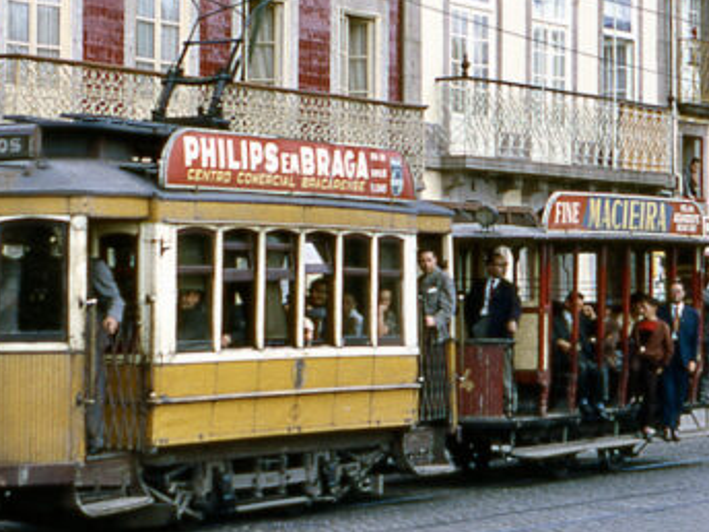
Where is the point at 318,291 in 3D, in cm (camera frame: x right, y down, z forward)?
(-26, 19, 1673)

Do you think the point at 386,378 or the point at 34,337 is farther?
the point at 386,378

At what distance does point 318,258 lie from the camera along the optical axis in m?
16.6

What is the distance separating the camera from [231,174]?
1572 cm

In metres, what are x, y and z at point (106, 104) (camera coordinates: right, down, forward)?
(-2.52, -1.65, 23.06)

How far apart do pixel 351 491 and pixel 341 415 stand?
196 centimetres

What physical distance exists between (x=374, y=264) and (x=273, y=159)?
155cm

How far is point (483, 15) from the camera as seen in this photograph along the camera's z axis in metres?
31.5

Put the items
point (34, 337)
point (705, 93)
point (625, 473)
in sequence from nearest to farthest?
1. point (34, 337)
2. point (625, 473)
3. point (705, 93)

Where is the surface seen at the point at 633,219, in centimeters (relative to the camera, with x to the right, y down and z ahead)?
(258, -43, 2157)

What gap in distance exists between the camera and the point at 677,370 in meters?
22.0

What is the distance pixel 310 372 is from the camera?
1658 cm

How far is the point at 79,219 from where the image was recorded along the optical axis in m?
14.5

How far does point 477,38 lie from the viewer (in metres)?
31.4

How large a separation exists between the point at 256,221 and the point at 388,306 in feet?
6.93

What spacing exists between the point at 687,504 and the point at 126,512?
16.3 ft

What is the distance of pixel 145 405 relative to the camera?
15.0 metres

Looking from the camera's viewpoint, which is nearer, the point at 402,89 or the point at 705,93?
the point at 402,89

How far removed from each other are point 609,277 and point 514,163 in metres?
9.33

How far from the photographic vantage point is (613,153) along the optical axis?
110 ft

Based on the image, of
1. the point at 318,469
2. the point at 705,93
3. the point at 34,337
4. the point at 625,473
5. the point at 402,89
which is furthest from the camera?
the point at 705,93

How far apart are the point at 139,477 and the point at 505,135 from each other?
16533mm

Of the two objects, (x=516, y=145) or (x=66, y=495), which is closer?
(x=66, y=495)
